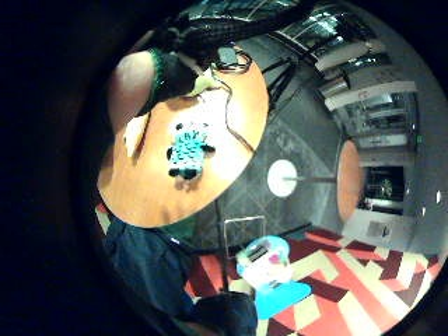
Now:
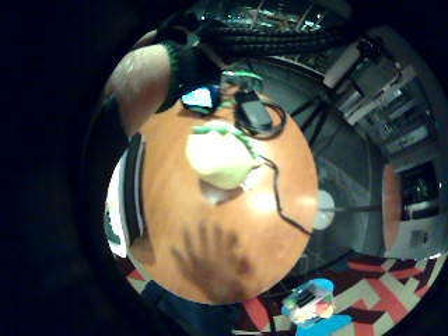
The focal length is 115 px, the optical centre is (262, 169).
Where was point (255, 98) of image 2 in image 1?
[230, 46]
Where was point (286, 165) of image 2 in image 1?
[241, 95]
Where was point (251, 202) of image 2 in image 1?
[205, 112]
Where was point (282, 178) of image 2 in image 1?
[235, 102]
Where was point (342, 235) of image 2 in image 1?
[301, 207]
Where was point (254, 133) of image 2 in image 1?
[221, 68]
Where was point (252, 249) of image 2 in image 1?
hidden
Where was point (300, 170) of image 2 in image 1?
[252, 99]
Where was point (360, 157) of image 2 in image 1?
[330, 140]
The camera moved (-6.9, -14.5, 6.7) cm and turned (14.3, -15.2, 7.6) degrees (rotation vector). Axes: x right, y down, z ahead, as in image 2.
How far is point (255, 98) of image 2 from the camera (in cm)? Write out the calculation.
Same point in image 1: (230, 46)
Lens distortion: too large to triangulate
Depth ≈ 31.9 cm
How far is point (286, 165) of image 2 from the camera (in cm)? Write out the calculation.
Same point in image 1: (241, 95)
Lens distortion: too large to triangulate
Depth ≈ 31.6 cm
